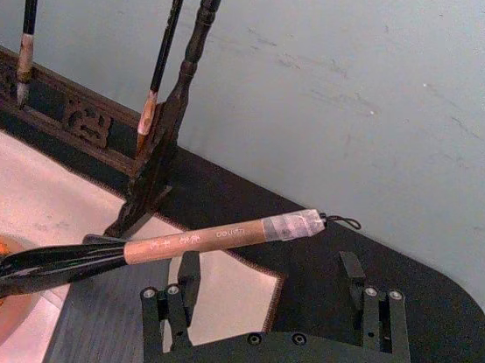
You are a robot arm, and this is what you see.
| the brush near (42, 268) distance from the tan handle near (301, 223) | 0.15 m |
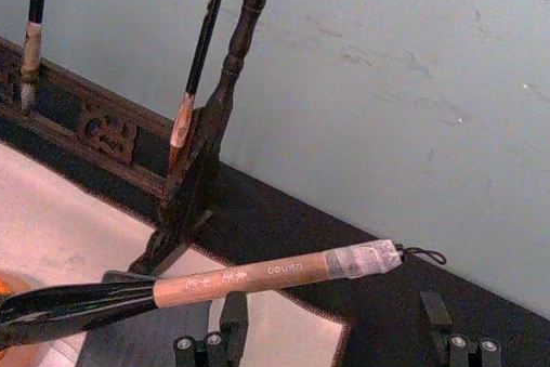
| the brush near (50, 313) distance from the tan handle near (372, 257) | 0.15 m |
